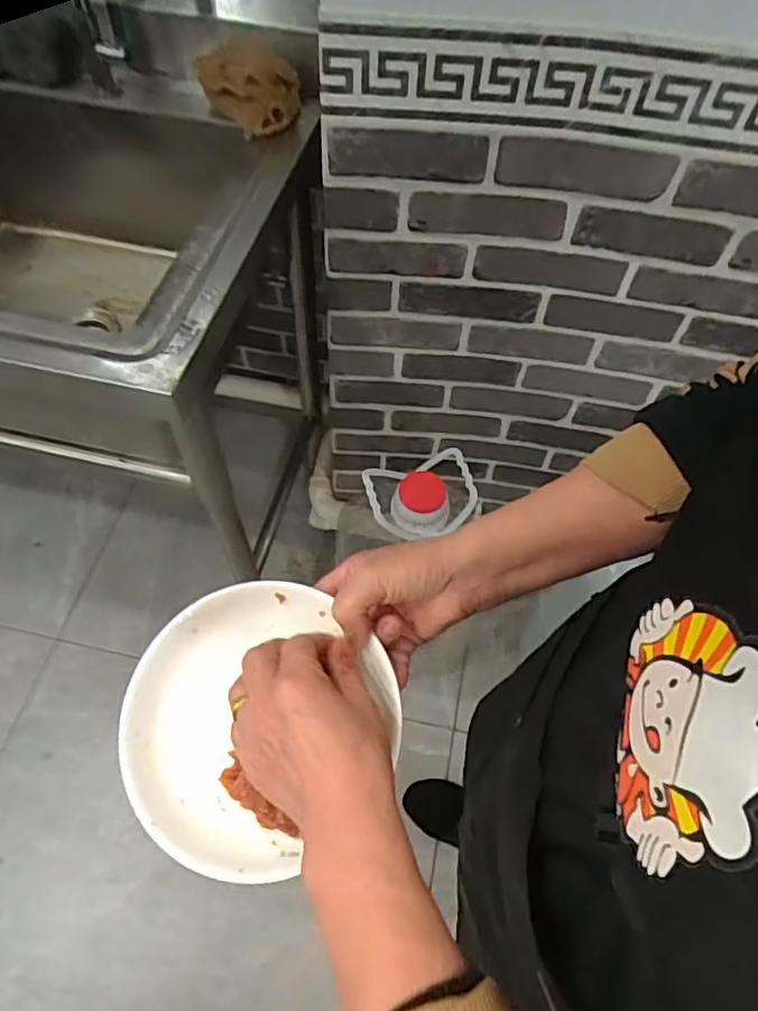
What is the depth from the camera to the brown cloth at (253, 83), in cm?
89.1
